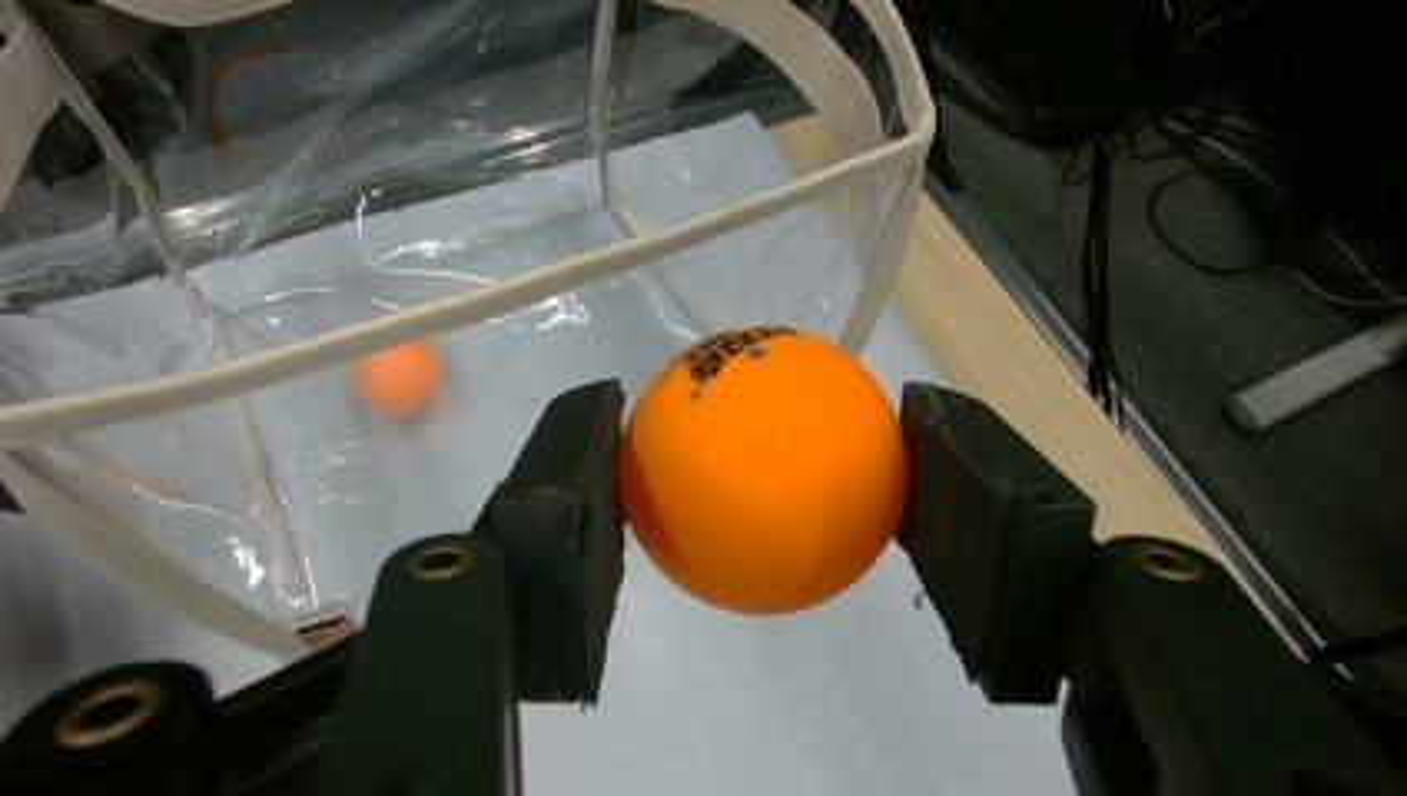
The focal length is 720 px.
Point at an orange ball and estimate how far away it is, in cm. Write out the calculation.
Pixel: (396, 373)
Edges: (359, 394), (438, 370)
Span in pixels = √((438 - 359)² + (394 - 370)²) = 83 px
Actual span ≈ 4.0 cm
Distance = focal length × actual span / span in pixels = 720 × 4.0 / 83 = 34.7 cm
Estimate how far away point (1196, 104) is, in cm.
157.1
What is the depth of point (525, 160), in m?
0.42
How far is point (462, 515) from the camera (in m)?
0.35
